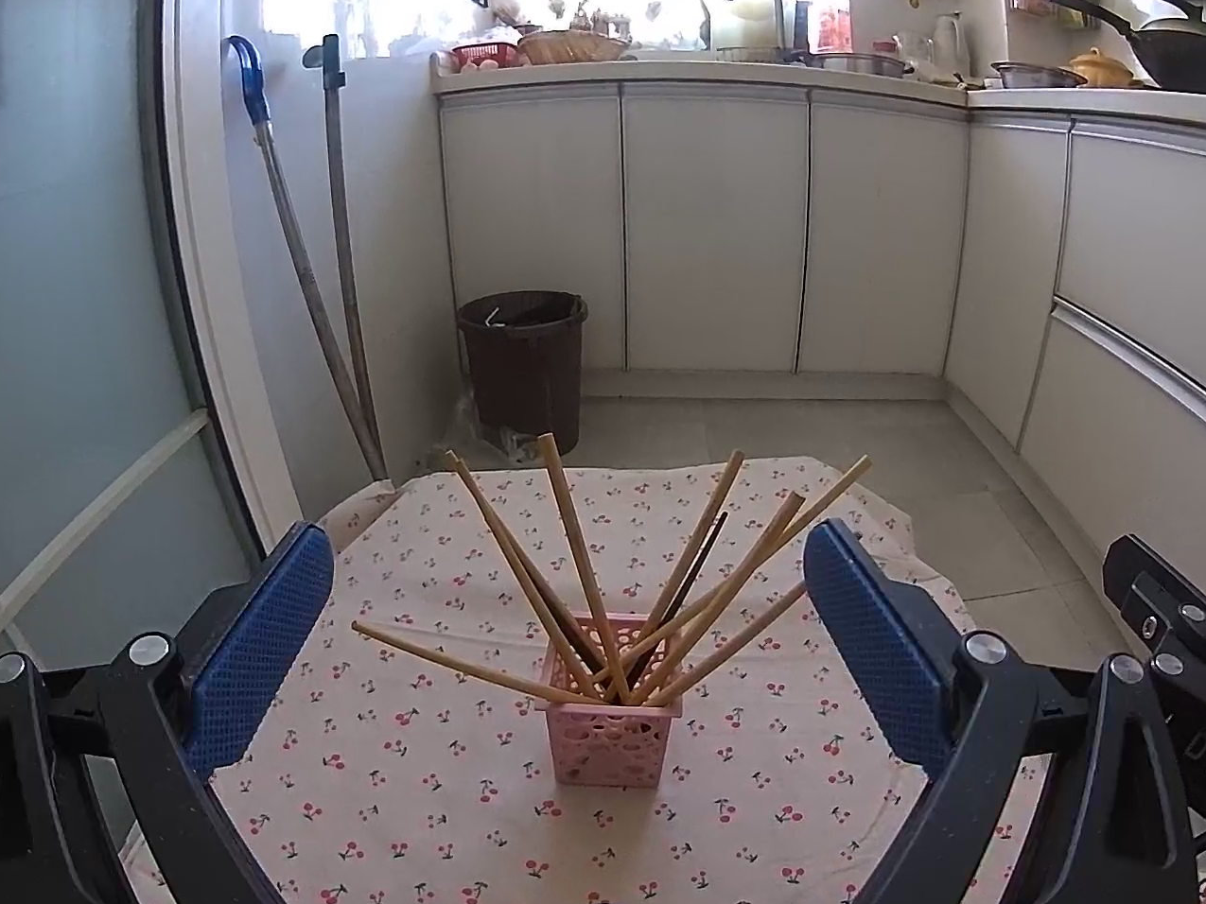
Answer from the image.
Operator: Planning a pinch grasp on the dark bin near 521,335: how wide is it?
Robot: Roughly 21.9 cm.
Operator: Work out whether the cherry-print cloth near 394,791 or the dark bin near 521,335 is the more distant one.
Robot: The dark bin, it's more distant.
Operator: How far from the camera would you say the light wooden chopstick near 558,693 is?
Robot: It's 27.1 cm away.
